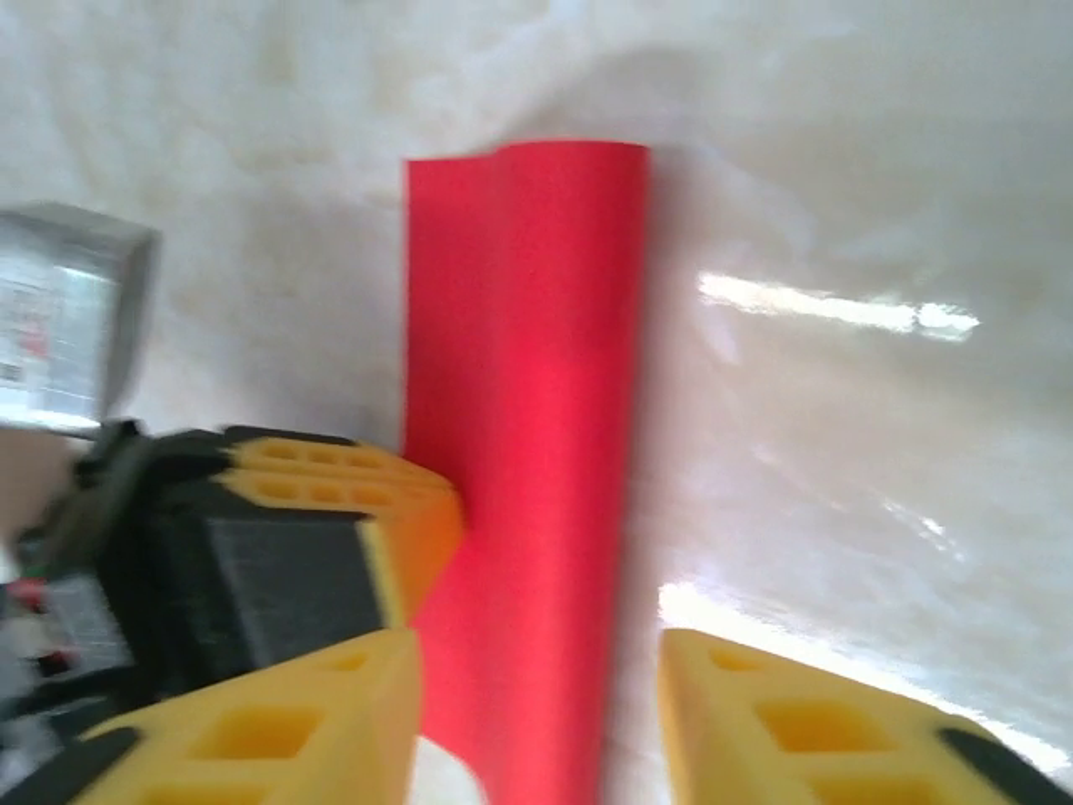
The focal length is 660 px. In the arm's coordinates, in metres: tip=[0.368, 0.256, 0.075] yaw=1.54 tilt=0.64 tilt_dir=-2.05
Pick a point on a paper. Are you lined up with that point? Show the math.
Paper: pixel (528, 405)
Where the gripper would land if lowered vertically: (710, 514)
Error right in the picture ≈ -0.033 m
Error up in the picture ≈ 0.026 m
Picture right, in the arm's axes = (cos(yaw), sin(yaw)) = (cos(1.54), sin(1.54)) = (0.031, 1.000)
Picture up, in the arm's axes = (-sin(yaw), cos(yaw)) = (-1.000, 0.031)
Move = error right × picture right + error up × picture up = -0.033 × (0.031, 1.000) + 0.026 × (-1.000, 0.031) = (-0.027, -0.032) m
New position = tip + move = (0.368, 0.256) + (-0.027, -0.032) = (0.341, 0.224) m
Length of the move = √((-0.027)² + (-0.032)²) = 0.042 m
Lined up (within 0.02 m)? 0.042 ≥ 0.02, so no
